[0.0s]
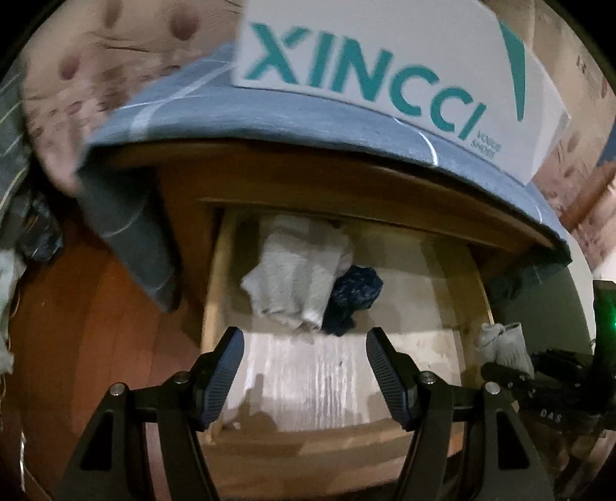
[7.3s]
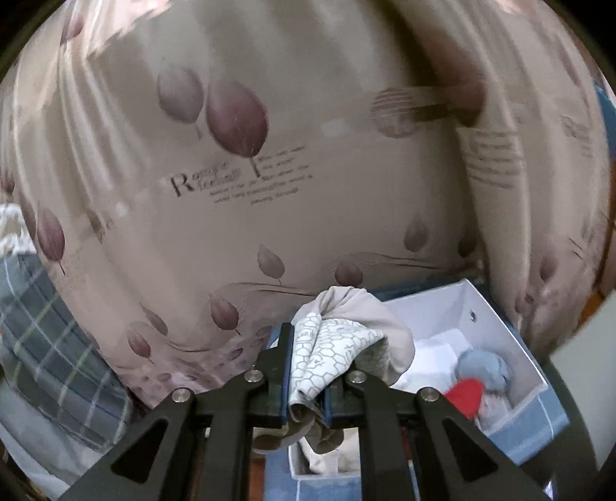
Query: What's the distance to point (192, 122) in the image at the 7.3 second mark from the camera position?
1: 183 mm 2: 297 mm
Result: 2
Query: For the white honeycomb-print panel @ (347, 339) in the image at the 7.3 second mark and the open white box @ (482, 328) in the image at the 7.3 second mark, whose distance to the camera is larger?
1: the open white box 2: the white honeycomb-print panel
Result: 1
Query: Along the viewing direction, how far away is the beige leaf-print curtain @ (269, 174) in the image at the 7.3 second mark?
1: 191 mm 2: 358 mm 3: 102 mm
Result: 2
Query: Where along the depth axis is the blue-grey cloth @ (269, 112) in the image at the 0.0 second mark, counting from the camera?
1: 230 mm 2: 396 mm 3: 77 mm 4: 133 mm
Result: 3
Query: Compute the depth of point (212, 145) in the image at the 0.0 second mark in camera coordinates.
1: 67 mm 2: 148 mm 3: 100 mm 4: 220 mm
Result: 3
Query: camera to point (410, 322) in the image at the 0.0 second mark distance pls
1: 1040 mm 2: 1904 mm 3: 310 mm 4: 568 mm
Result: 3
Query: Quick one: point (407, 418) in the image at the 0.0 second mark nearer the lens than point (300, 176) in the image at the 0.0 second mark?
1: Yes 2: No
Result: 1
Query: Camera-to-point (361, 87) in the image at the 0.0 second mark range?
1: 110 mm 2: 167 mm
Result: 1
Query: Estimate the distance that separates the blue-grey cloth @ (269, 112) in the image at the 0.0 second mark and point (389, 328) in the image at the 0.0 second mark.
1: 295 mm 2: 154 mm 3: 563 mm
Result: 1
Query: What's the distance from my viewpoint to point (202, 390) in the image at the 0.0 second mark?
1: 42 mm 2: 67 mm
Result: 2
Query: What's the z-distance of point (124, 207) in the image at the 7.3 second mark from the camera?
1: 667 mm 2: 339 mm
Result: 2
